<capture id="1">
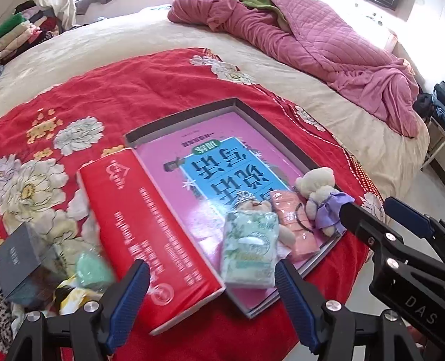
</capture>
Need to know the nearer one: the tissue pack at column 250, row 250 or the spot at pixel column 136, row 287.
spot at pixel column 136, row 287
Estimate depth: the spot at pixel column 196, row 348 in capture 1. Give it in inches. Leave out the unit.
6.9
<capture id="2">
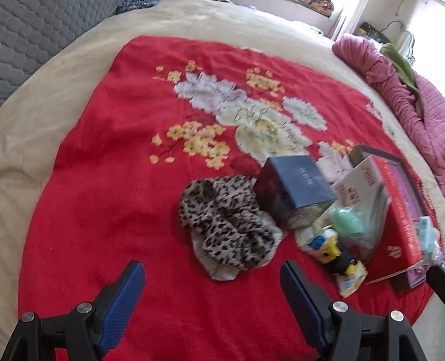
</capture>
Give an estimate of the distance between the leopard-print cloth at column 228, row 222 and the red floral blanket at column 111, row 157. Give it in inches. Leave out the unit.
7.1
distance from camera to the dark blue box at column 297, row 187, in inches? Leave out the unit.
9.2
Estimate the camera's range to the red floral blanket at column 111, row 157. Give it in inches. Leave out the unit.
10.4
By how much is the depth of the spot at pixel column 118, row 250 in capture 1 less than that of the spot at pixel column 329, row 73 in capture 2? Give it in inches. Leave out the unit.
22.2
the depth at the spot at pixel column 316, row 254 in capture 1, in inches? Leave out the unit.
9.7
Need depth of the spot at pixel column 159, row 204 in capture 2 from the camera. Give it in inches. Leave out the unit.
9.3
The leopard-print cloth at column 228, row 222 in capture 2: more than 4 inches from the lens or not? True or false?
true
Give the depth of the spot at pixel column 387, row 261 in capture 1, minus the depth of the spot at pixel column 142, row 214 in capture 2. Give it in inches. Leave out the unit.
-5.8
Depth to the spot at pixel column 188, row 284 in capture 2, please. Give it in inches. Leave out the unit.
7.8
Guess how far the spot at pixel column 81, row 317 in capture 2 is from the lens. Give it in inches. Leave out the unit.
2.3
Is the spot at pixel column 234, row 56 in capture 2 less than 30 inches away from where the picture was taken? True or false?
true
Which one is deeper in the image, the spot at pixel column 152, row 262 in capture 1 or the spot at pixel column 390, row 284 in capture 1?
spot at pixel column 152, row 262 in capture 1
